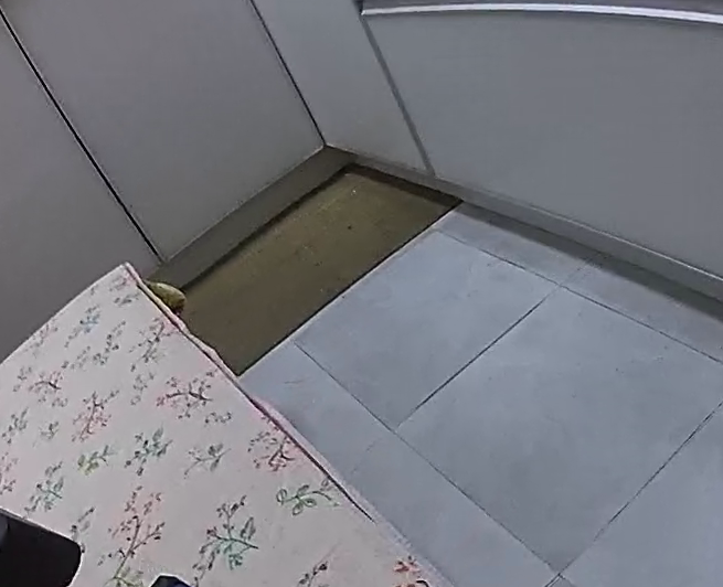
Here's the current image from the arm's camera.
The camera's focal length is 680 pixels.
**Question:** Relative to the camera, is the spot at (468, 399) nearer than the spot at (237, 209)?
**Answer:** Yes

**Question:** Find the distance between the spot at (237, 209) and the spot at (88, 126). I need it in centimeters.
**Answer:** Approx. 34.8 centimeters

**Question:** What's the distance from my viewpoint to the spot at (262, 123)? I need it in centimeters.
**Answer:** Approx. 129.8 centimeters

